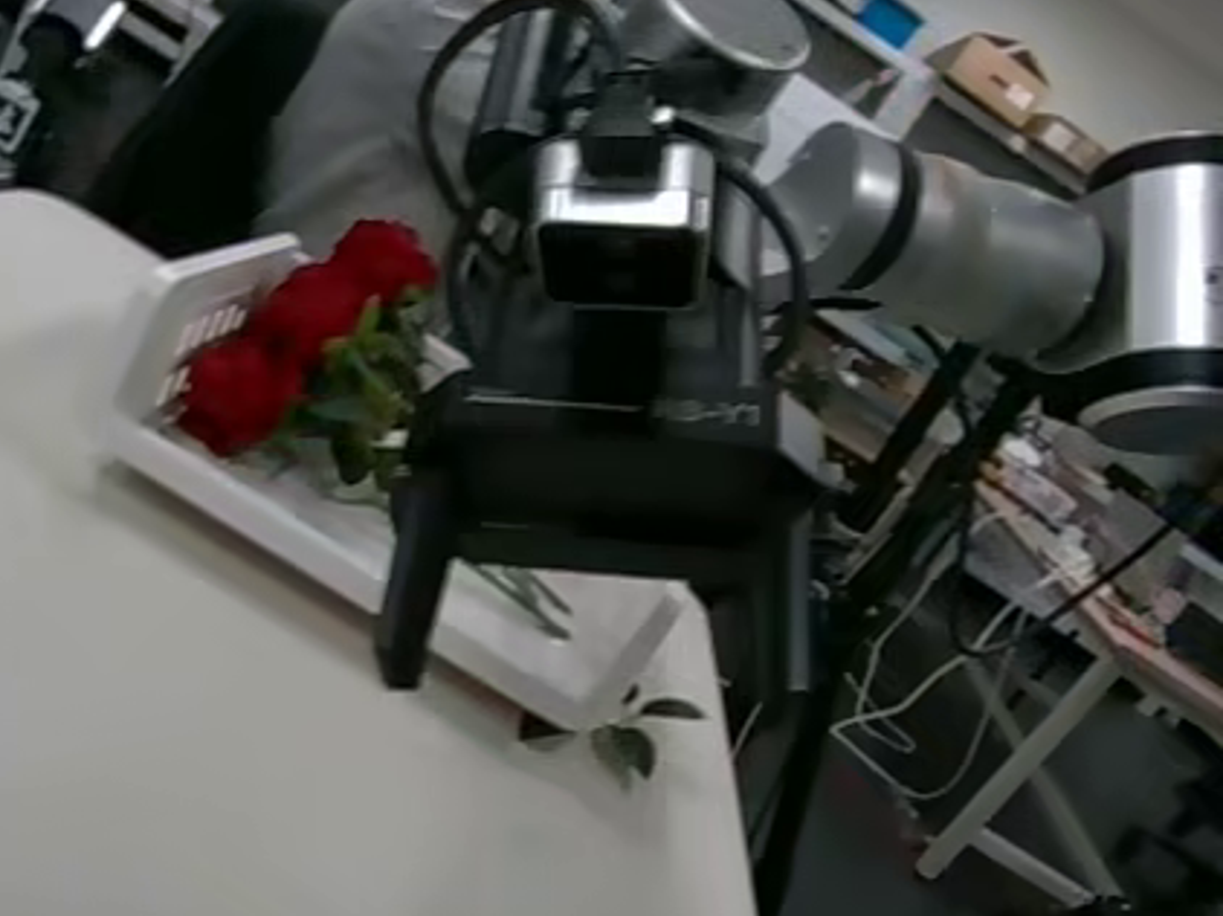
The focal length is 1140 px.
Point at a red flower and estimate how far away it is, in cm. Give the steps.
Location: (381, 259)
Endpoints: (353, 225), (412, 289)
Size in the image = √((412 − 353)² + (289 − 225)²) = 87 px
Actual size ≈ 6.3 cm
Depth = focal length × actual size / size in the image = 1140 × 6.3 / 87 = 82.6 cm
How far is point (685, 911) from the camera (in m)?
0.623
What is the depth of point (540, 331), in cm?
33.5
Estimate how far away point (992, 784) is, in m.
2.654
